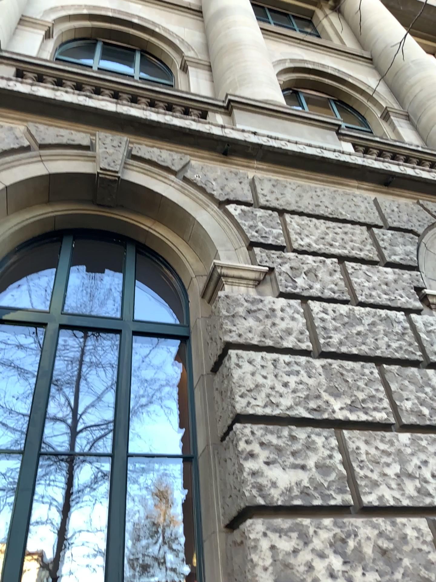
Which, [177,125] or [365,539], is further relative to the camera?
[177,125]

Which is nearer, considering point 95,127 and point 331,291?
point 331,291

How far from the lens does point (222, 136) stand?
185 inches

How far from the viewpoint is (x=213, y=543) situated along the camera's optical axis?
2.77 meters

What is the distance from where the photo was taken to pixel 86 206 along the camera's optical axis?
4062mm

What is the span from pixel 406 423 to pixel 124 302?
2256 millimetres

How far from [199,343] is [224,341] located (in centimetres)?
52

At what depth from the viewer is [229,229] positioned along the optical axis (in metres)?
4.04

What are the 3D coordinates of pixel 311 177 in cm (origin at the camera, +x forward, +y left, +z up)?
(485, -94, 108)

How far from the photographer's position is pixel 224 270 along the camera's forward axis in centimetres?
362

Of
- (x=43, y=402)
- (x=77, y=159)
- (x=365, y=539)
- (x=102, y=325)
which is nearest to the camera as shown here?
(x=365, y=539)

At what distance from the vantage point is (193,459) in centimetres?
330

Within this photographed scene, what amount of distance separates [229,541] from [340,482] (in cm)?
70

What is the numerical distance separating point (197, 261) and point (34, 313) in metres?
1.35

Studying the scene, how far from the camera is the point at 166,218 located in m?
4.23

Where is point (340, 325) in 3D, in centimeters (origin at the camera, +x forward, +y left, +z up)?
(355, -91, -29)

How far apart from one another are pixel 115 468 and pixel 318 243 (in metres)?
2.41

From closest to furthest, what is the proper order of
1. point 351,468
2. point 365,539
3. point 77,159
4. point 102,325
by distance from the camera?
point 365,539 → point 351,468 → point 102,325 → point 77,159

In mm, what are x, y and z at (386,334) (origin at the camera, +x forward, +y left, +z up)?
(3594, -1256, -363)

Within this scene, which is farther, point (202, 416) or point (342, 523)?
point (202, 416)

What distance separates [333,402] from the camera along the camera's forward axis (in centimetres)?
306

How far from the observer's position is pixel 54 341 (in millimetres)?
3459

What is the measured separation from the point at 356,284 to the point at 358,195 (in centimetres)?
134
